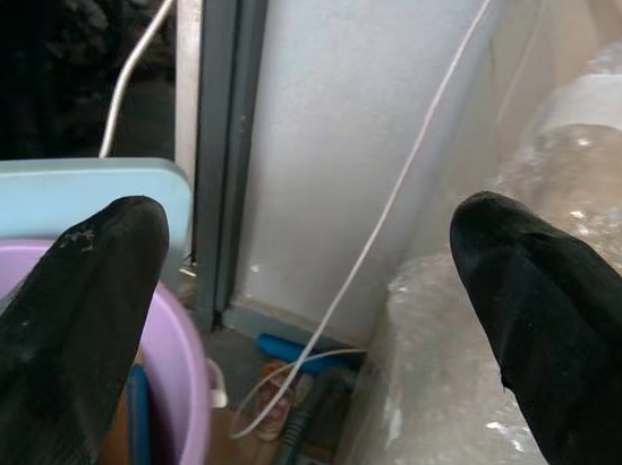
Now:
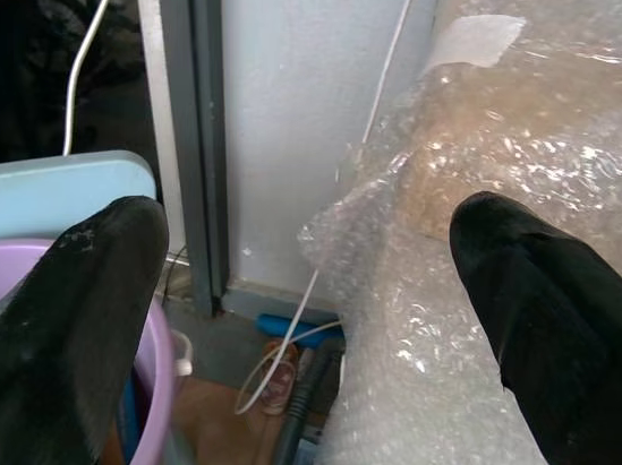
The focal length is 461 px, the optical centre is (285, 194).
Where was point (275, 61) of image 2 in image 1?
[312, 82]
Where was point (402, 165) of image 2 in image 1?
hidden
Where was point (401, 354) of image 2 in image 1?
[494, 425]
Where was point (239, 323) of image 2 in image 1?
[238, 340]
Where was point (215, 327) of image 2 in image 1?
[213, 342]
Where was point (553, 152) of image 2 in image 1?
out of view
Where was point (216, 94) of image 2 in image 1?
[247, 107]
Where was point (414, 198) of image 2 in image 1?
hidden
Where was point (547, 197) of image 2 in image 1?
out of view
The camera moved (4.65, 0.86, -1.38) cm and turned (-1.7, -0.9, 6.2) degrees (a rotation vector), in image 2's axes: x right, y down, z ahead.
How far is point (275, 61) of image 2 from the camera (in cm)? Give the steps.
In image 1: (312, 82)
Lens distortion: small
Corrected for the turn = (312, 82) rotated by (1.7, 0.9, -6.2) degrees = (306, 65)
Parallax in x = 306 − 275 = 31 px
Pixels from centre = 306 − 285 = 21 px
Depth = (focal length × move right − pixels from centre × move ahead) ÷ parallax = (461 × 4.65 − 21 × (-1.38)) ÷ 31 = (2143.65 − (-28.98)) ÷ 31 = 2172.63 ÷ 31 = 70.1 cm
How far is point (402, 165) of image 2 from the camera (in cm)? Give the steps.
In image 1: hidden, so can't triangulate
Depth ≈ 17.6 cm
